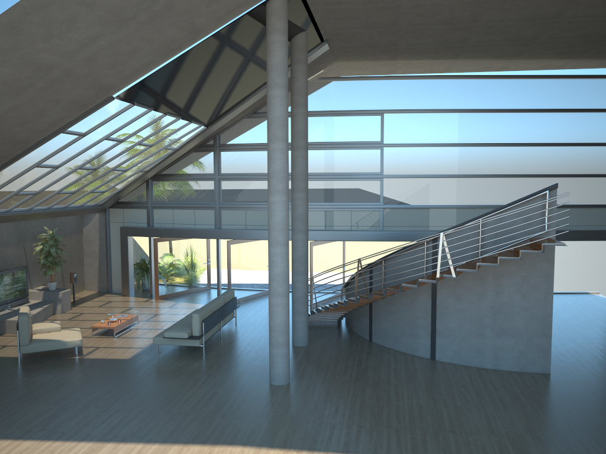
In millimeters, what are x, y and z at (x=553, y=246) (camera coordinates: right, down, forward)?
(4704, 372, 9850)

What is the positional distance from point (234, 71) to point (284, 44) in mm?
2641

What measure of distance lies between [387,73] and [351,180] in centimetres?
387

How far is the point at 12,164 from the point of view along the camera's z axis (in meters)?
10.0

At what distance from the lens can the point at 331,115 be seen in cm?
1526

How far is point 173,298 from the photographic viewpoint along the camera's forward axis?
1686 cm

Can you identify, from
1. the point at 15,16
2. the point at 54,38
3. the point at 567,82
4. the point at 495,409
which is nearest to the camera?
the point at 15,16

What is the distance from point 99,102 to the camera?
376 inches

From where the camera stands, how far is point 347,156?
603 inches

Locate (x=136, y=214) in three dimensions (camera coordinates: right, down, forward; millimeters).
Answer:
(-5426, -395, 17093)

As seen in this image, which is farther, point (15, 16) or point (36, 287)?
point (36, 287)

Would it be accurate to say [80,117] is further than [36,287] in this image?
No

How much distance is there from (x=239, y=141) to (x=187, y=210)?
2.76 metres

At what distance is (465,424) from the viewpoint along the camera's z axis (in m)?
7.96

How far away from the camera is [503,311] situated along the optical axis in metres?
10.1

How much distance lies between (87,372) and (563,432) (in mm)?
8409

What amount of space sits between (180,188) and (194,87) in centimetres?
581

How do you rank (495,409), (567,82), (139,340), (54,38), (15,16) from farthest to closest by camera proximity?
(567,82) > (139,340) > (495,409) > (54,38) > (15,16)

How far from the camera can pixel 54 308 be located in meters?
14.9

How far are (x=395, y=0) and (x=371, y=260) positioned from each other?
16089mm

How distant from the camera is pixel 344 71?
16313mm

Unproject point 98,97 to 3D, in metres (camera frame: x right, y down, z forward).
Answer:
(-3.64, -2.31, 9.33)

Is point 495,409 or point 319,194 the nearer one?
point 495,409
